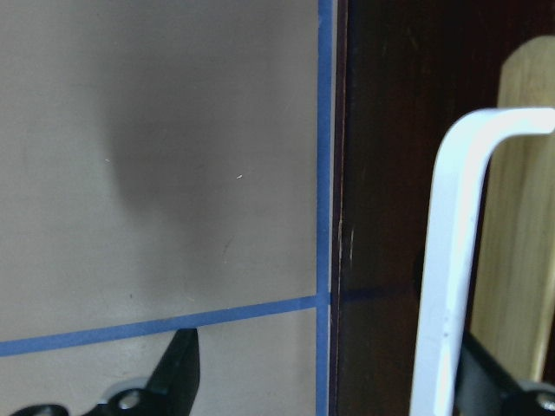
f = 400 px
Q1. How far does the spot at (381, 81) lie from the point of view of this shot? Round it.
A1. 0.23m

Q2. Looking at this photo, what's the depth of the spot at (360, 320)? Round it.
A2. 0.28m

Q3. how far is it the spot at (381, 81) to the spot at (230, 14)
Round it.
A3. 0.10m

